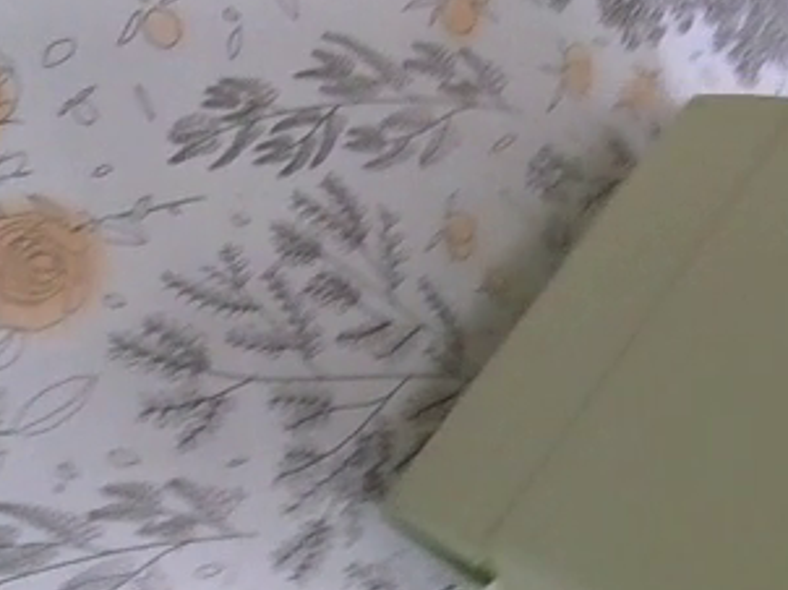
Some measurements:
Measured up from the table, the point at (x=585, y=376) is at 5.4 cm.
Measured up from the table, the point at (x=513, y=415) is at 3.9 cm.
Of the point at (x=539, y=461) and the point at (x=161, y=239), the point at (x=161, y=239) is lower.
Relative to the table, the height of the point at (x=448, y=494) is 3.3 cm.
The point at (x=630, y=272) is 5.0 cm above the table.
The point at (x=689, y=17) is 0.0 cm above the table.
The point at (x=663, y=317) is 6.8 cm above the table.
